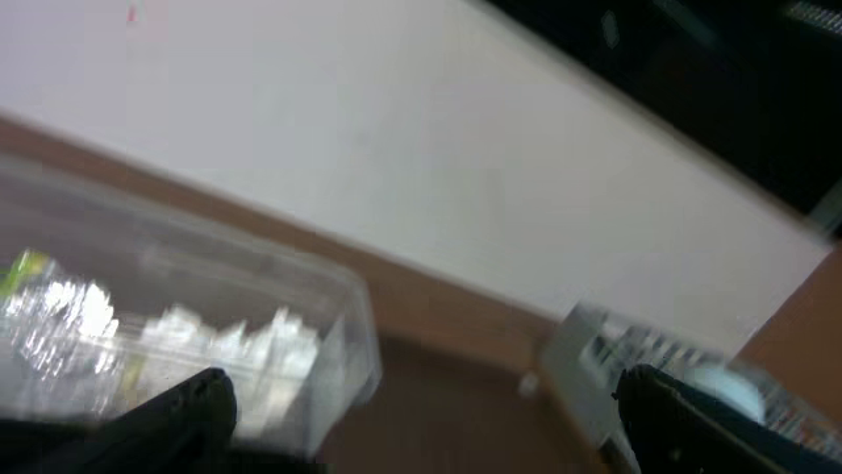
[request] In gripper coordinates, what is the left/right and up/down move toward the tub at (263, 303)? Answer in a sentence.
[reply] Shift 12.8 cm left and 12.4 cm down.
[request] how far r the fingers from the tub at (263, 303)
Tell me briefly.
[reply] My estimate: 27.6 cm.
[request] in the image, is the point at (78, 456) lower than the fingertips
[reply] Yes.
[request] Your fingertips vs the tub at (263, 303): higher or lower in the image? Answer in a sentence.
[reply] In the image, the fingertips appear lower than the tub at (263, 303).
